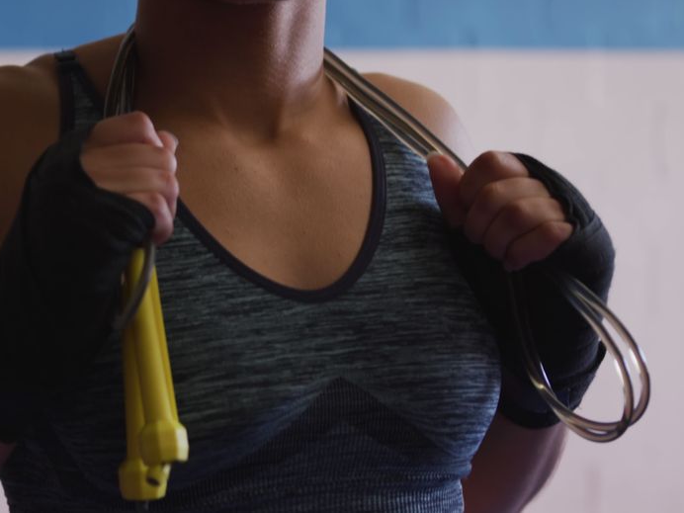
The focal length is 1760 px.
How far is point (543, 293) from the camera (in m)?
1.309
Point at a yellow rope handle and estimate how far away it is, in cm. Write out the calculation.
Location: (148, 396)
Endpoints: (139, 249), (152, 499)
Span in the image = sqrt((152 - 139)^2 + (499 - 249)^2) = 250 px
Physical span: about 15.5 cm
Distance = focal length * physical span / span in the image = 1760 * 15.5 / 250 = 109.1 cm
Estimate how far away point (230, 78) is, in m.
1.329
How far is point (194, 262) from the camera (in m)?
1.215
